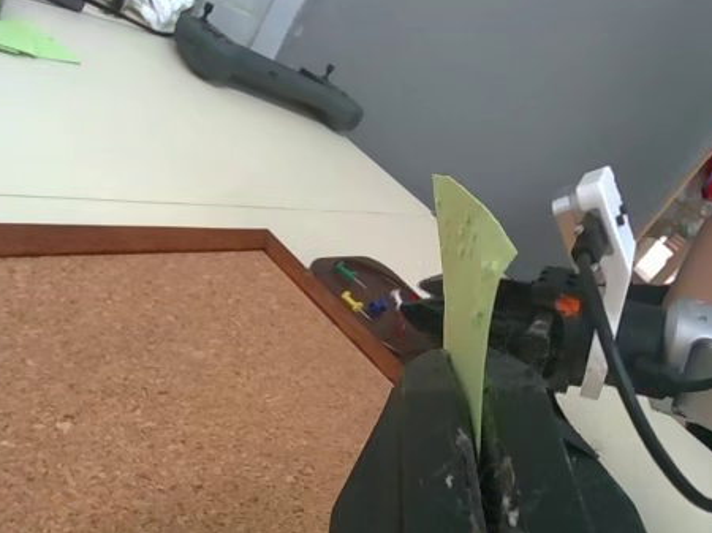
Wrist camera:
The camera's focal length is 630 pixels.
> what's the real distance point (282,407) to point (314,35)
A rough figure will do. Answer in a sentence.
The distance separating point (282,407) and point (314,35) is roughly 74 centimeters.
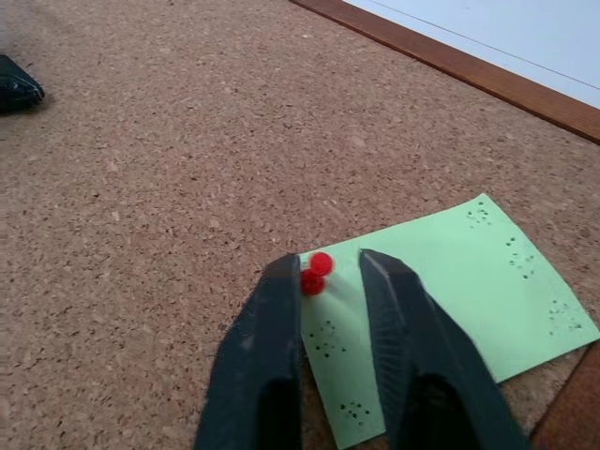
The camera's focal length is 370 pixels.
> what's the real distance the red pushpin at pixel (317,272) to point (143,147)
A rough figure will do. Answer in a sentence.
The distance separating the red pushpin at pixel (317,272) and point (143,147) is roughly 9 centimeters.
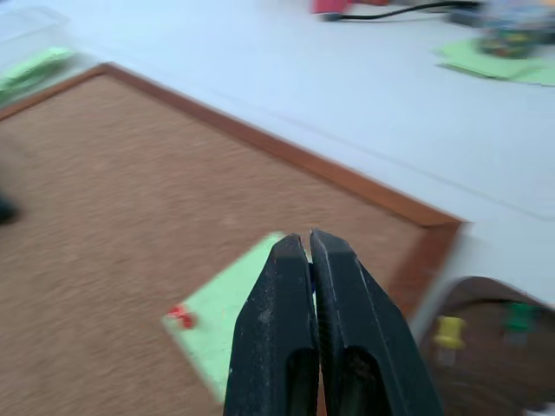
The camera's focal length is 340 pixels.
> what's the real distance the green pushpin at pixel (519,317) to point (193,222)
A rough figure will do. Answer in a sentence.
The distance separating the green pushpin at pixel (519,317) and point (193,222) is roughly 18 centimeters.
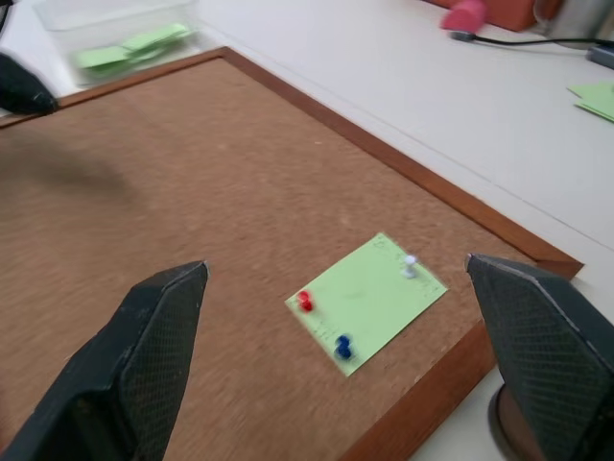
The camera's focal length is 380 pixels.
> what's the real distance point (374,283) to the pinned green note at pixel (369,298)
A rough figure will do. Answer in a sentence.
The distance separating point (374,283) and the pinned green note at pixel (369,298) is roughly 1 centimeter.
